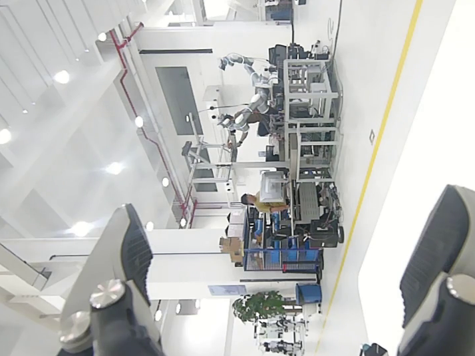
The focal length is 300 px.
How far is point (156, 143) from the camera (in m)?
6.90
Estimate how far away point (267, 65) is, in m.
4.97
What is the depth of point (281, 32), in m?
6.48
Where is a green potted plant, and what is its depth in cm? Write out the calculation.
Location: (257, 306)
Edge pixels: (234, 312), (283, 300)
Size in the image = √((283 − 234)² + (312 − 300)²) = 50 px
Physical size ≈ 107.9 cm
Depth = focal length × physical size / size in the image = 300 × 107.9 / 50 = 647.4 cm
